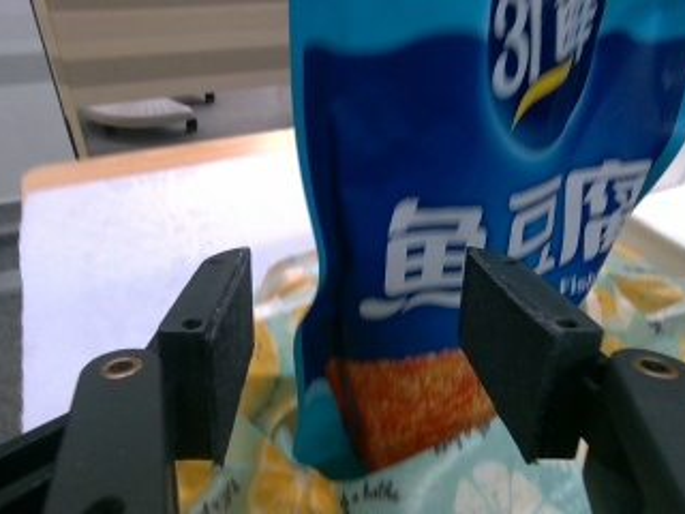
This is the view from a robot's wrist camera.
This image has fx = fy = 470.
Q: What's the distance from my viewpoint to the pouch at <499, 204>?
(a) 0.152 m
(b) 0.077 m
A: a
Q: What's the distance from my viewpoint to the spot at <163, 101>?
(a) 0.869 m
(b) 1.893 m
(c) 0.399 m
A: b
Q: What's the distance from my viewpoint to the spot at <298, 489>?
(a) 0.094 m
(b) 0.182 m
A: b
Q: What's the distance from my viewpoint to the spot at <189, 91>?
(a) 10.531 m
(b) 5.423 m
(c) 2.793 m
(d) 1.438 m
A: d
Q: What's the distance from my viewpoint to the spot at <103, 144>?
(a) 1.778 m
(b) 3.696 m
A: a
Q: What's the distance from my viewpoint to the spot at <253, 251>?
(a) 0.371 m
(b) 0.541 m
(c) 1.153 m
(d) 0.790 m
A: a
